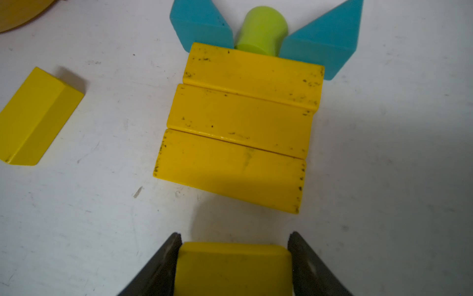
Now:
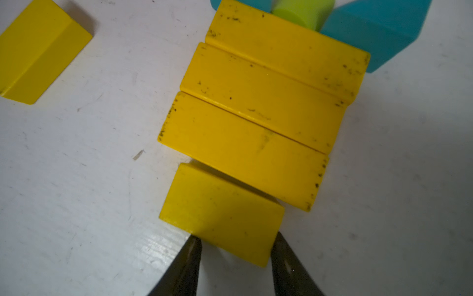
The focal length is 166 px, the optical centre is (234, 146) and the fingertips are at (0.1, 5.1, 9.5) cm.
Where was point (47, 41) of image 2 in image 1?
[45, 107]
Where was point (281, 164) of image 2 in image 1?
[265, 175]
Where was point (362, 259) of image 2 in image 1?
[357, 247]
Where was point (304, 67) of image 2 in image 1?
[270, 88]
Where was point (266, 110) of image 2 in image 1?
[245, 131]
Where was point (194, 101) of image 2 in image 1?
[181, 135]
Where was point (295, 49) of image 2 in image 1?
[260, 74]
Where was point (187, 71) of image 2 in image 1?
[171, 110]
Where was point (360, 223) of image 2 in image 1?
[348, 214]
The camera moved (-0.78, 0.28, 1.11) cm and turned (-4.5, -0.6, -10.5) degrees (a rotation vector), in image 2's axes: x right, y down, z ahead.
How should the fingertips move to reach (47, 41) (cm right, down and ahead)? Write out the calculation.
In image 1: (45, 107)
Lens distortion: small, but non-square pixels can throw off triangulation
Estimated depth ≈ 10.0 cm
Right of the camera ≈ -11.3 cm
Down from the camera ≈ -5.9 cm
Offset = (right, down, depth) - fingertips = (-11.3, -5.9, 10.0) - (0.1, 5.1, 9.5) = (-11.4, -11.0, 0.5) cm
Would closing now pinch that exact spot? no
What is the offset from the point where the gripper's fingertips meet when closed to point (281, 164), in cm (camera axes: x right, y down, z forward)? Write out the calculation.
In image 1: (265, 175)
Lens distortion: small
Without the rotation = (265, 175) rotated by (4.5, 0.6, 10.5) degrees = (262, 167)
Disparity in x = 262 - 281 = -19 px
Pixels from centre = 262 - 234 = 28 px
Depth = (focal length × move right - pixels from centre × move ahead) / disparity = (166 × (-0.78) - 28 × 1.11) / (-19) = (-129.48 - 31.08) / (-19) = -160.56 / (-19) = 8.5 cm
Right of the camera = (x - centre x) × depth / focal length = (281 - 234) × 8.5 / 166 = 2.4 cm
Down from the camera = (y - centre y) × depth / focal length = (164 - 146) × 8.5 / 166 = 0.9 cm
Offset = (right, down, depth) - fingertips = (2.4, 0.9, 8.5) - (0.1, 5.1, 9.5) = (2.3, -4.2, -1.0) cm
Would closing now pinch that exact spot? no
